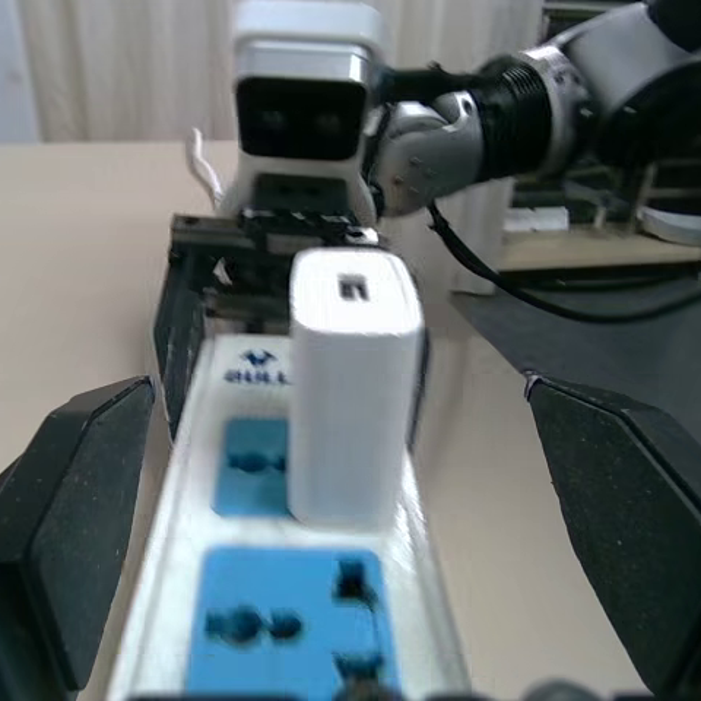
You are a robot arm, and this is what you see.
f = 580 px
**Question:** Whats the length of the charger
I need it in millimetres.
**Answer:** Roughly 60 mm

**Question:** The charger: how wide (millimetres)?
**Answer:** Roughly 24 mm

